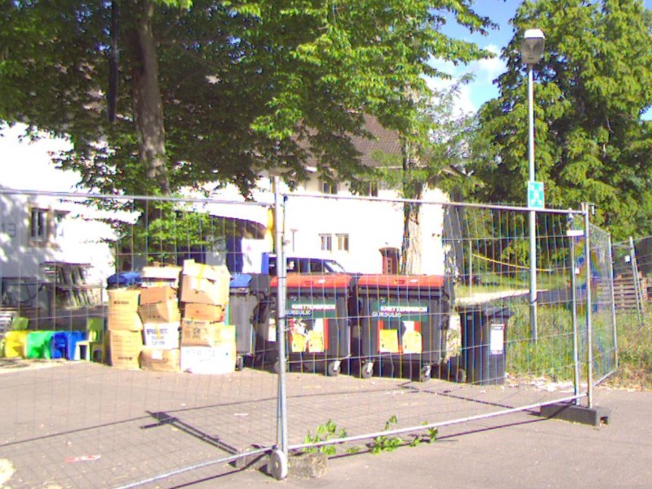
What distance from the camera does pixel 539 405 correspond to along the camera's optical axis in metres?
7.89

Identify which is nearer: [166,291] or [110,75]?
[166,291]

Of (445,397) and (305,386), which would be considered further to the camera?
(305,386)

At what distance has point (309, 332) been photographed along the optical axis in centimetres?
1149

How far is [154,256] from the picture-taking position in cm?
1413

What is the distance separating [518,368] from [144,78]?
7.64 m

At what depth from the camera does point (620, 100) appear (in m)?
47.2

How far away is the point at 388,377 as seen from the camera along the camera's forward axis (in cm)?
1102

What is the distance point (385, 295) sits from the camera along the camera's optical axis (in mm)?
11165

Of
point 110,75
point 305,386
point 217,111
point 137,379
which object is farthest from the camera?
point 110,75

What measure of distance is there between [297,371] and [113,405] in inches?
136

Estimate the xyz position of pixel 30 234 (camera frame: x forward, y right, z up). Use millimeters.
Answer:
(30183, -10941, 342)

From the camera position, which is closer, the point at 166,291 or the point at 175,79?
the point at 166,291

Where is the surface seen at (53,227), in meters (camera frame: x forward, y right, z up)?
(31.20, -10.47, 0.62)

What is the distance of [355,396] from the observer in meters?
9.21

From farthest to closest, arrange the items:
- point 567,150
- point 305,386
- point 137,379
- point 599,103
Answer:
1. point 599,103
2. point 567,150
3. point 137,379
4. point 305,386

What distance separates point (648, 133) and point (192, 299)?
39.8m

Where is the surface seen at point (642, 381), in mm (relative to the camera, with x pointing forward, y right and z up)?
(10470, 4240, -1761)

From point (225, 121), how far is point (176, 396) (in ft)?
29.4

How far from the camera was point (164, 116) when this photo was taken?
16.7m

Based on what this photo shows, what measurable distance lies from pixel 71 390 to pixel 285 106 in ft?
16.7

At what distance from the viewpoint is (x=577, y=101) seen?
50.0 metres

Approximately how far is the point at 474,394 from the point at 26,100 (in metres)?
9.39
